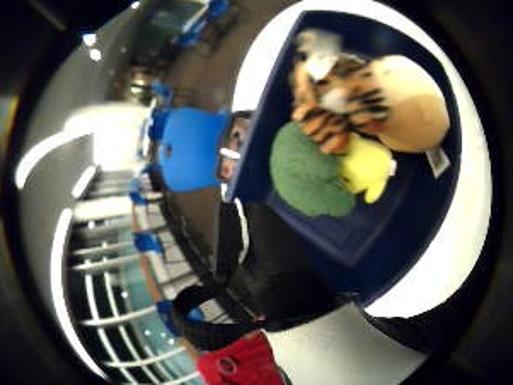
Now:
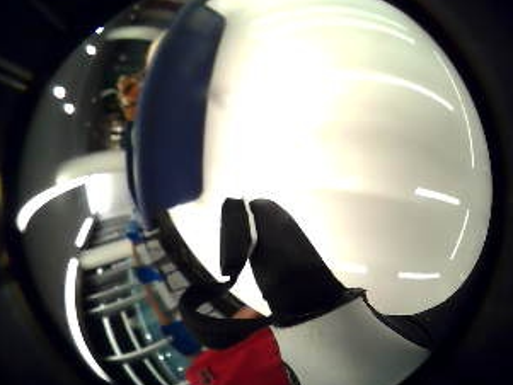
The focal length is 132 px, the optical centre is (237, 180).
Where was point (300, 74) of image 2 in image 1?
out of view
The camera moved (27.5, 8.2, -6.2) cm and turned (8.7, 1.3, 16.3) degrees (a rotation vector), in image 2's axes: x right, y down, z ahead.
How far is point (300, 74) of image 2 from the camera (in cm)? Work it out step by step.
In image 1: out of view, so can't triangulate
Estimated depth: about 10.6 cm
